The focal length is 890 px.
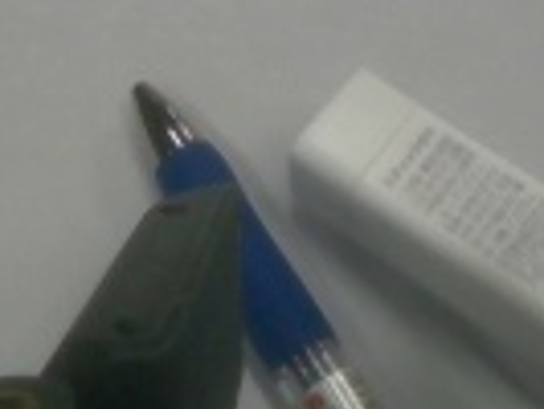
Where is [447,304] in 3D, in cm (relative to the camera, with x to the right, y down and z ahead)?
(2.9, 1.6, 14.3)

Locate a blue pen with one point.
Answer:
[300,333]

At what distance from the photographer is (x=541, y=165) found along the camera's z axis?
0.153 m

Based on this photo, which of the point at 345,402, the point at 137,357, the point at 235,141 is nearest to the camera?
the point at 137,357

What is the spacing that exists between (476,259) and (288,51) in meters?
0.059

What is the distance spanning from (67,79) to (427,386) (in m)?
0.082

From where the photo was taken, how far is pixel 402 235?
0.426 ft

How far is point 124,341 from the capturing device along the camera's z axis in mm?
71

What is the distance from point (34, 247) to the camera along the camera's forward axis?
0.489 feet

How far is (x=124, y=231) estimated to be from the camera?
150 millimetres

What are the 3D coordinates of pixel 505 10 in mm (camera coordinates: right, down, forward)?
(45, -37, 166)

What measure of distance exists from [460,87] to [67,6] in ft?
0.243

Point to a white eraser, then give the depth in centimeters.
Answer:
[443, 210], 12.7 centimeters

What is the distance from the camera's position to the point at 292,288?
134 millimetres

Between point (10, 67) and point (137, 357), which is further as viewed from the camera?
point (10, 67)

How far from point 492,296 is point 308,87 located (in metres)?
0.054

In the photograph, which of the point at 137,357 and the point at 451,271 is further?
the point at 451,271

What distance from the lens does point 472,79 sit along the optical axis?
0.160 metres

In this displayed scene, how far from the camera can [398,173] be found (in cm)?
13.0
